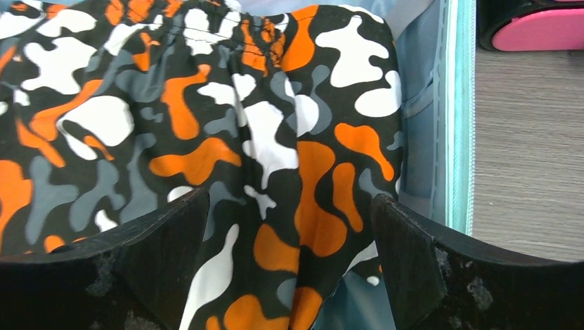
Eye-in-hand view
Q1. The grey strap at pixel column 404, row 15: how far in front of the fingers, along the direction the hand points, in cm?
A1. 12.2 centimetres

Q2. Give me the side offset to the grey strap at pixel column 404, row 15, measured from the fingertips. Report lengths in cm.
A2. 7.7 centimetres to the right

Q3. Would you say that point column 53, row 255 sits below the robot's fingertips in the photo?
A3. yes

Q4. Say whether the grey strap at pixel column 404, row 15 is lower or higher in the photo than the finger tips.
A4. higher

